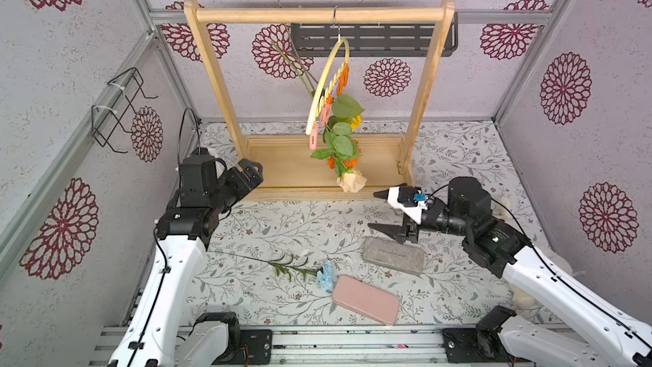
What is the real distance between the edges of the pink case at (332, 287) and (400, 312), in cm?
17.8
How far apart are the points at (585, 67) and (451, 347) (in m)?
0.80
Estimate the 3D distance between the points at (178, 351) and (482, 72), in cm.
116.0
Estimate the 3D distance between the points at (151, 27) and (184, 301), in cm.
82.8
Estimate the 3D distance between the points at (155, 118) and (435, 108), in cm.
100.2
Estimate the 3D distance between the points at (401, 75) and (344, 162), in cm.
48.1
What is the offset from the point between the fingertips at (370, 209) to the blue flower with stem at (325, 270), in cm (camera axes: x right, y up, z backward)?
-9.8, -18.3, -14.2
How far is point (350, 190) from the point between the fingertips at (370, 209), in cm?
14.7
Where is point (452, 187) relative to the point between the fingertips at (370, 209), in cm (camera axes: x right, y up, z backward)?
13.1, 6.0, 11.8
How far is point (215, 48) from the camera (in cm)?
104.0
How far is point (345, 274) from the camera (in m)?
0.87
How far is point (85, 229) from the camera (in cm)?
73.3
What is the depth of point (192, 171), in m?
0.56
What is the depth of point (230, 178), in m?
0.69
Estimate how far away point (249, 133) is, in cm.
120.1
